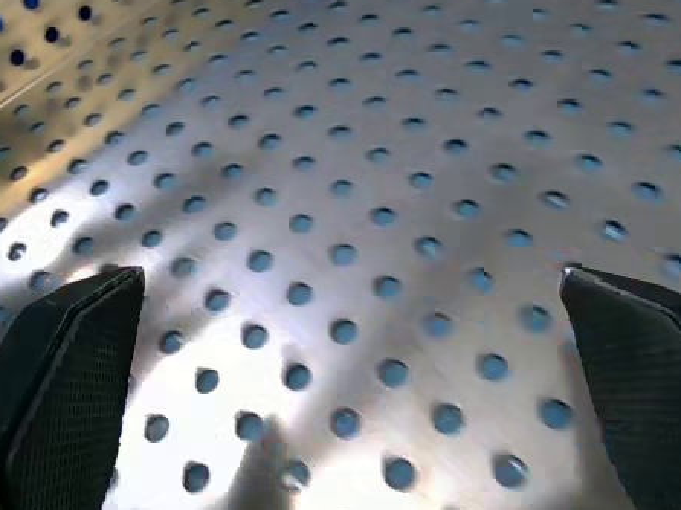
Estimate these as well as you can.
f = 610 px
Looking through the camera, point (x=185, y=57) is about 20.9 cm away.
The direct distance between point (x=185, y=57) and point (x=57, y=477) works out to 17.5 cm.
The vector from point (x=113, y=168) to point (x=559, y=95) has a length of 13.6 cm.
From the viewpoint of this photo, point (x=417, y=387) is 13.7 cm away.
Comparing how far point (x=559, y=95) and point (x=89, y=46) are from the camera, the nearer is point (x=559, y=95).
